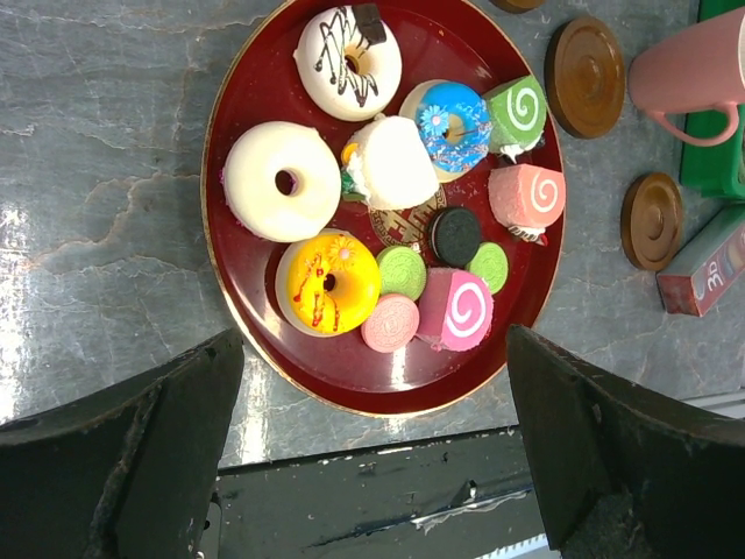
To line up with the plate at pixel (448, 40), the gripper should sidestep right.
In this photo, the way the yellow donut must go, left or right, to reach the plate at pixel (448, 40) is right.
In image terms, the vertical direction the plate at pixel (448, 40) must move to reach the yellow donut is down.
